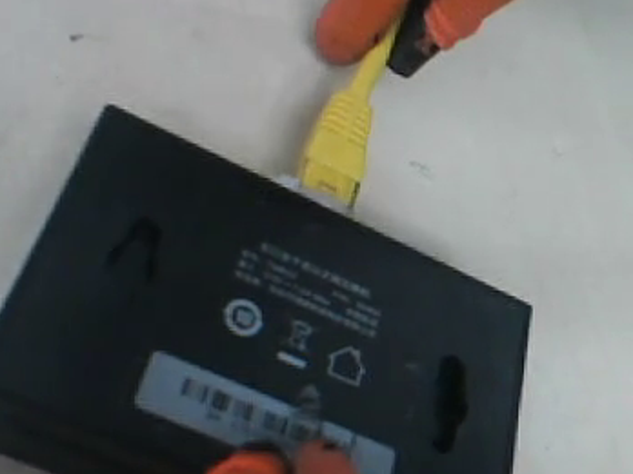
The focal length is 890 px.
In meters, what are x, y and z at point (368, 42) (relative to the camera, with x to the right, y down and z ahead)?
(0.011, -0.041, 0.191)

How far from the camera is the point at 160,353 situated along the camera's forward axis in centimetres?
12.2

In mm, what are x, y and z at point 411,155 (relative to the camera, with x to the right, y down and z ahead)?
(20, -18, 194)

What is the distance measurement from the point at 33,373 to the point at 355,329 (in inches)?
1.91

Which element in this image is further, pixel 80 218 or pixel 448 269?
pixel 448 269

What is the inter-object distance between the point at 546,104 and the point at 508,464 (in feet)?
0.355

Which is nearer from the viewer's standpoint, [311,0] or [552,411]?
[552,411]

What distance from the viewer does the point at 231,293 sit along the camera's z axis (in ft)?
0.430

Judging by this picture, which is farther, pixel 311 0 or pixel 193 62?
pixel 311 0

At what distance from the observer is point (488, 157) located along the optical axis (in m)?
0.204

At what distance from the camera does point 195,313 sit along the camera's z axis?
0.127m

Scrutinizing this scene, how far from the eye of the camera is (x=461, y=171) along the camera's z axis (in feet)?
0.649

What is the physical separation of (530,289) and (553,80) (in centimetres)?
6.2

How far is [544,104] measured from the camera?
8.66 inches

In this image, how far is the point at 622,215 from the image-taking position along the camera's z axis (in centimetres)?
21.3

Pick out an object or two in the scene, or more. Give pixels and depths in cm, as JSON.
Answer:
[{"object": "black network box", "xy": [253, 318], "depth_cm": 13.1}]

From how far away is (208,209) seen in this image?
5.38 inches

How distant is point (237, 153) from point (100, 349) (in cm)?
6.5
